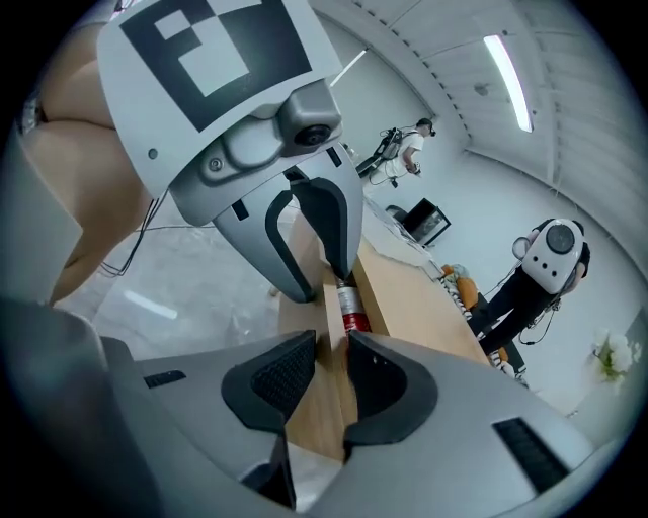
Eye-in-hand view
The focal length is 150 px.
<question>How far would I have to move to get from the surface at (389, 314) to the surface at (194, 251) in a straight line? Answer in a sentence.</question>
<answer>My estimate is 26.3 in.</answer>
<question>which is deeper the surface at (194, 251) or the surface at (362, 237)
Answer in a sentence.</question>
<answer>It's the surface at (194, 251).</answer>
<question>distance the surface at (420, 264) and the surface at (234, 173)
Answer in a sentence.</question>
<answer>It comes to 16.2 in.</answer>
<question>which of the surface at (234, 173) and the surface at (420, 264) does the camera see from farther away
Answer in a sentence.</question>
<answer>My answer is the surface at (420, 264).</answer>
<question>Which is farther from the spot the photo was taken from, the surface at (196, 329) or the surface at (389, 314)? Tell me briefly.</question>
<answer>the surface at (196, 329)</answer>
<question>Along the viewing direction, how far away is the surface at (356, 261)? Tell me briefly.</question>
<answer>About 6.8 in.</answer>
